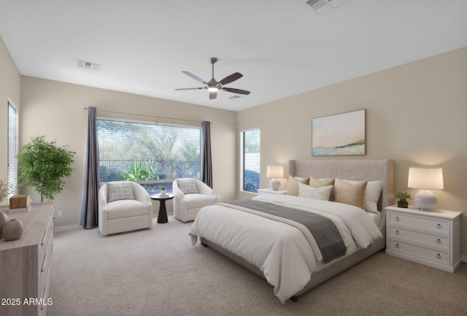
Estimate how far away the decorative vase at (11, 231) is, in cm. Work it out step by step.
Edge pixels: (12, 219), (12, 241)
Actual span ≈ 14.5 cm
Apparent span = 241 - 219 = 22 px
Focal length ≈ 240 px
Distance = focal length × actual span / apparent span = 240 × 14.5 / 22 = 158.2 cm
